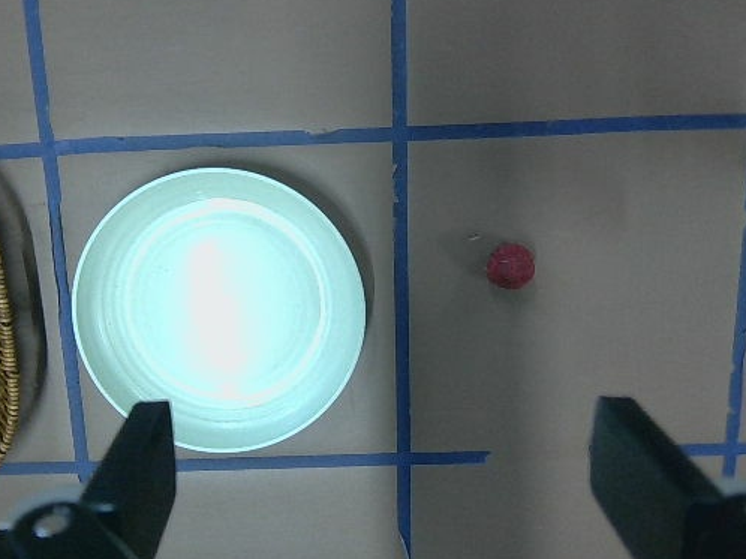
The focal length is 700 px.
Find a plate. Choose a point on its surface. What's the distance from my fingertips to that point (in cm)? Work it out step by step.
Where the fingertips would meet: pixel (381, 420), depth: about 15.9 cm
Plate: pixel (220, 301), depth: about 48.6 cm
Ahead = object depth - fingertip depth = 48.6 - 15.9 = 32.7 cm
Right of the fingertips: about -8.8 cm
Down from the fingertips: about -0.3 cm
Distance = sqrt(ahead^2 + right^2 + down^2) = sqrt(32.7^2 + (-8.8)^2 + (-0.3)^2) = 33.9 cm
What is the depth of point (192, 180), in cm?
45.9
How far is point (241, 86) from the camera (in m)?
0.46
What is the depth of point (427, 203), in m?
0.48
